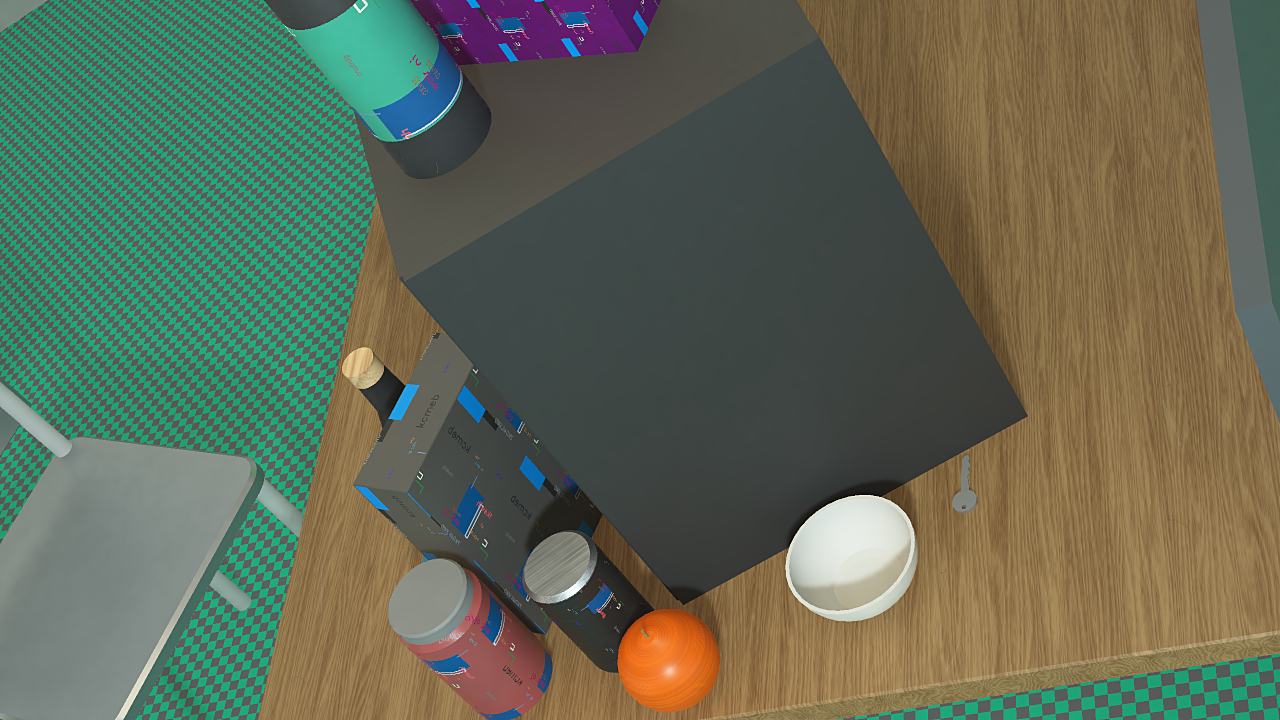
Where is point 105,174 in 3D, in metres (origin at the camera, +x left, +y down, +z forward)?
(1.145, -0.397, 4.239)

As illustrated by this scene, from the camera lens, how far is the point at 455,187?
53.48 inches

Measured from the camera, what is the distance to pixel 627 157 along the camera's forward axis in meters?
1.301

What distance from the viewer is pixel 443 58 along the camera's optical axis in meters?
1.339

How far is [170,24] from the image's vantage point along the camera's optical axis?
4.498 m

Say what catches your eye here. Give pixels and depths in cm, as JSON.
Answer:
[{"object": "bowl", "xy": [853, 558], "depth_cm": 156.4}, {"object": "key", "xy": [965, 492], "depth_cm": 155.5}]

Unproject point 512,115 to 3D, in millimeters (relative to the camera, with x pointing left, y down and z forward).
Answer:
(89, -170, 1378)

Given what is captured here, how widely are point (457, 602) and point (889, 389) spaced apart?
372 mm

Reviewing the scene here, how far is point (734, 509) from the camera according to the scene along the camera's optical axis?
1.558 m

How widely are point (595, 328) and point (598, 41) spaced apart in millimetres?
199

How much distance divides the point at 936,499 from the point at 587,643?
0.299 m

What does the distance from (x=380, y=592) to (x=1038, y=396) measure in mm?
616

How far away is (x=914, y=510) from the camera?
1.571 m

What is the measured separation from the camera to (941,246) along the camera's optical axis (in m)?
1.727

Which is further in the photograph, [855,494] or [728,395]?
[855,494]

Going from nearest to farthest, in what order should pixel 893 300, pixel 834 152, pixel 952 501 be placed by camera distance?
1. pixel 834 152
2. pixel 893 300
3. pixel 952 501

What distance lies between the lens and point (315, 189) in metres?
3.852

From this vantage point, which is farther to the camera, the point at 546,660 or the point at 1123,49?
the point at 1123,49
